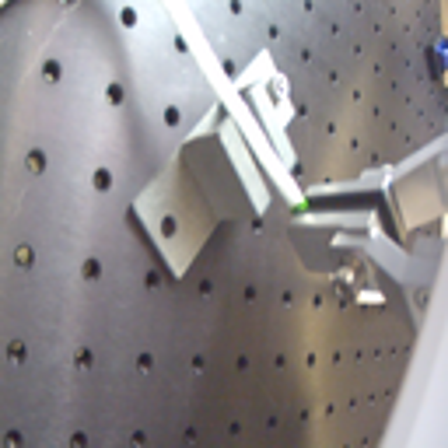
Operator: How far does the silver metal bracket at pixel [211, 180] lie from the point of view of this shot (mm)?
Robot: 141
